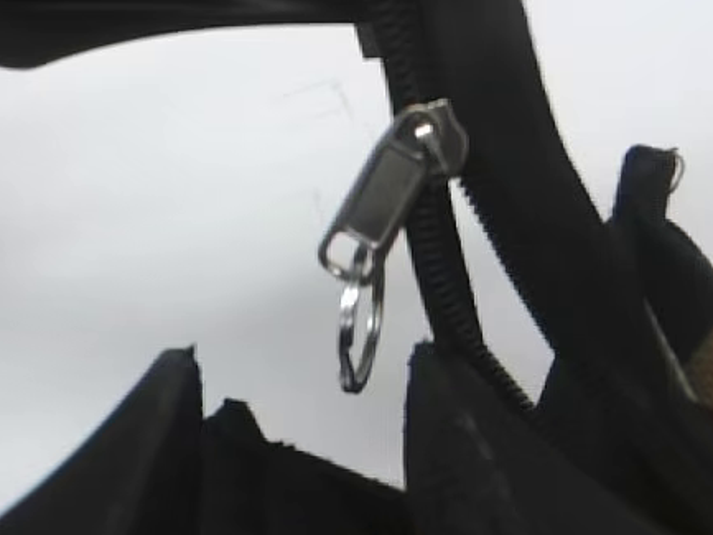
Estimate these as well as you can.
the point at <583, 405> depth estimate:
139mm.
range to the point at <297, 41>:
473mm.
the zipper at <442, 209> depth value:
118mm.
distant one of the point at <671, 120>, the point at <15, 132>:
The point at <15, 132>.
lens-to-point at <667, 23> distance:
433mm.
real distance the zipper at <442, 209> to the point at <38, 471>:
286mm.
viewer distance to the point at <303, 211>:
400mm.
